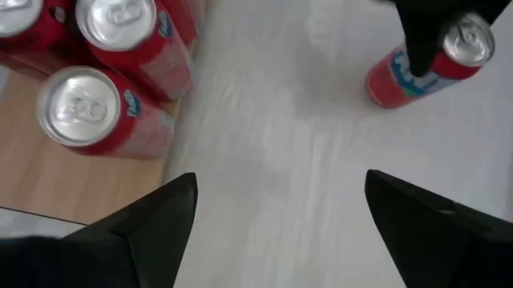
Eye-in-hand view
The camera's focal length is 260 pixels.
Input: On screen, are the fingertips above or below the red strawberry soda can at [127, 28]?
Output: below
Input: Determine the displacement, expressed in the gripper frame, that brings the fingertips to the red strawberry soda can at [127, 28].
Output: left by 97 mm, up by 67 mm, forward by 96 mm
